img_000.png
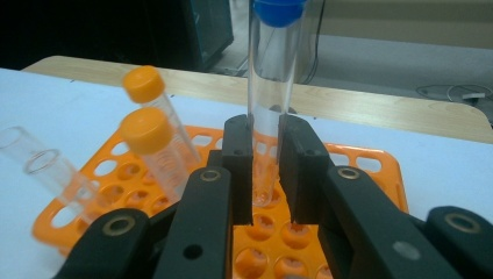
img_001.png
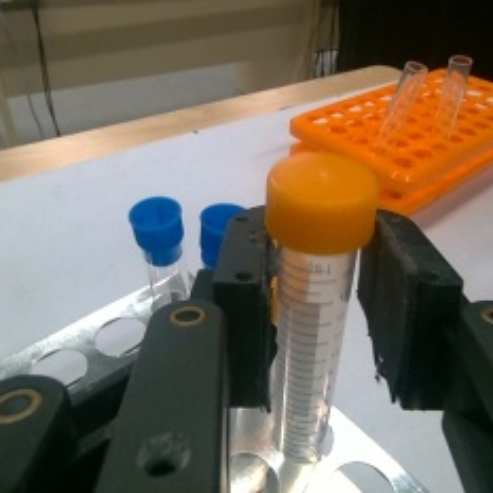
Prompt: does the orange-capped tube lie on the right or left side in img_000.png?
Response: Left

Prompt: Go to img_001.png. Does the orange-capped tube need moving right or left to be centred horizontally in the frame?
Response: Left

